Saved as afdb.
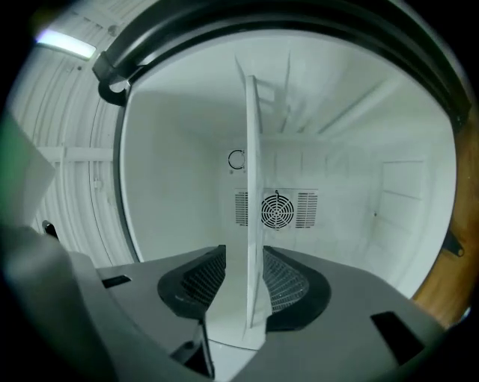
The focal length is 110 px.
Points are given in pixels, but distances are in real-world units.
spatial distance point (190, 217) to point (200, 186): 2.6in
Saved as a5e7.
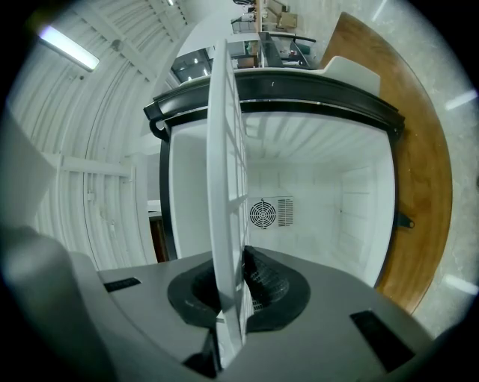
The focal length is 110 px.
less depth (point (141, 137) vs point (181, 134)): point (181, 134)
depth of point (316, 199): 12.8in
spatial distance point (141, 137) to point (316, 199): 80.1in
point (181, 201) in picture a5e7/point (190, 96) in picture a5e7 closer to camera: point (190, 96) in picture a5e7
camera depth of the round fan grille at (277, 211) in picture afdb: 9.8in
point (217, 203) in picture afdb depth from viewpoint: 10.8in
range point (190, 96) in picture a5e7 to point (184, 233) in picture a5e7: 8.2in
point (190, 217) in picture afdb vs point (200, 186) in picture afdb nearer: point (190, 217) in picture afdb
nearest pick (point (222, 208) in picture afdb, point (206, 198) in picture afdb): point (206, 198) in picture afdb
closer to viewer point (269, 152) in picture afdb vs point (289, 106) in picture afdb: point (289, 106) in picture afdb
